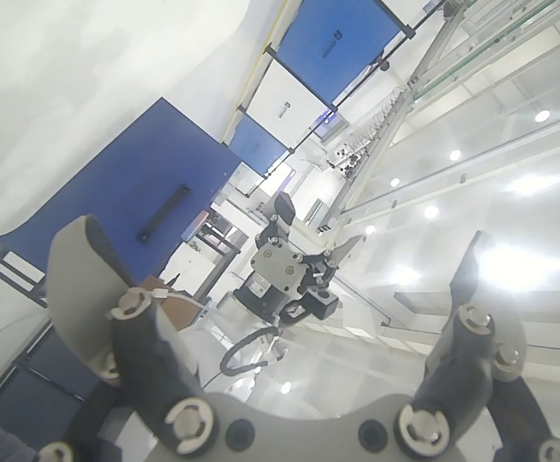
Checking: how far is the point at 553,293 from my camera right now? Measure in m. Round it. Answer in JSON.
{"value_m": 3.9}

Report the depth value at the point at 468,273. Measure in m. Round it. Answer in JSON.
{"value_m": 0.1}

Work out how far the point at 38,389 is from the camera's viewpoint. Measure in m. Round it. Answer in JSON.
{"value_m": 3.7}

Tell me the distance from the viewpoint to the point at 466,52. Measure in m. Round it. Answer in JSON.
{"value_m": 5.0}

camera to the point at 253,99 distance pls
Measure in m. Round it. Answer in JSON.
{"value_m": 4.5}

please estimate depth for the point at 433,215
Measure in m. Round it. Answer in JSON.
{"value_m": 5.6}

